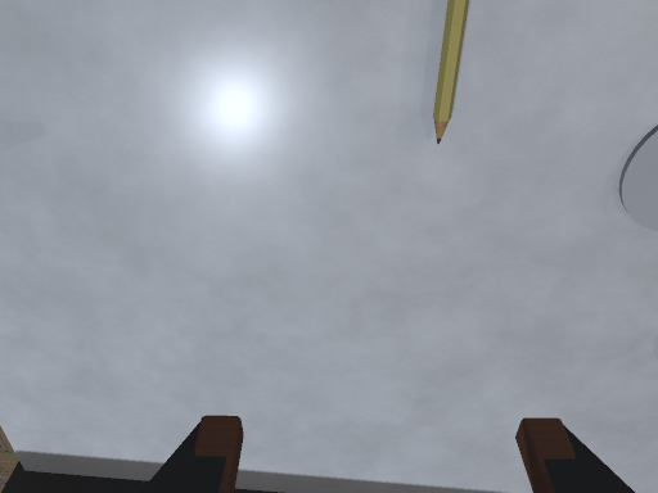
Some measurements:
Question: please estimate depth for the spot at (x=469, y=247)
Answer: 34.0 centimetres.

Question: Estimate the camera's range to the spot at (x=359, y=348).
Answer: 40.7 centimetres.

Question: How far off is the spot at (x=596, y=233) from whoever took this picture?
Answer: 32.9 centimetres.

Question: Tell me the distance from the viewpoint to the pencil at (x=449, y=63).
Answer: 25.6 centimetres.

